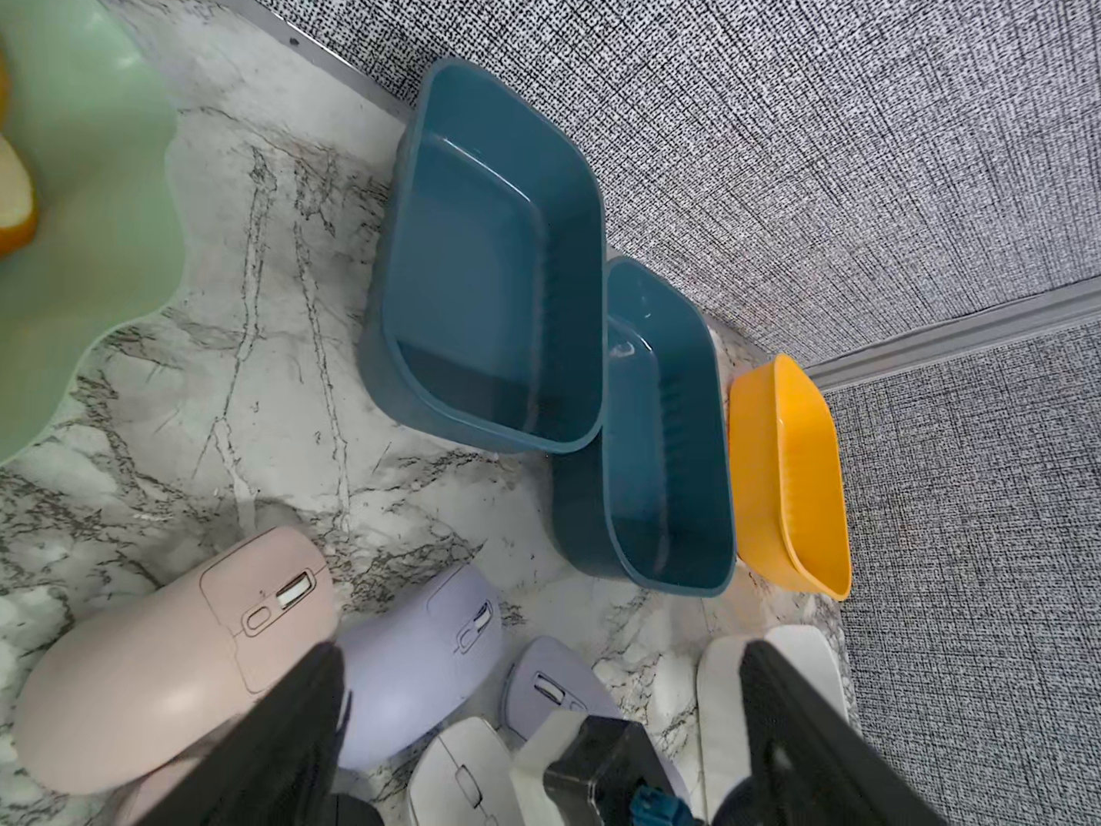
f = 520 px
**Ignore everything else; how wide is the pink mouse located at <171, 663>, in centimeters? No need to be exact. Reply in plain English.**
The true width of the pink mouse located at <171, 663> is 5 cm.

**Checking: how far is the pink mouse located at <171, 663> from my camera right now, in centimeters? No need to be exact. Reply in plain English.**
The range from the camera to the pink mouse located at <171, 663> is 19 cm.

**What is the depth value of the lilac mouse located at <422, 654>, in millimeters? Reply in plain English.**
Relative to the camera, the lilac mouse located at <422, 654> sits at a depth of 251 mm.

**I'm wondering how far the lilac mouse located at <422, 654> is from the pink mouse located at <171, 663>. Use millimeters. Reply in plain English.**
The actual distance between the pink mouse located at <171, 663> and the lilac mouse located at <422, 654> is close to 105 mm.

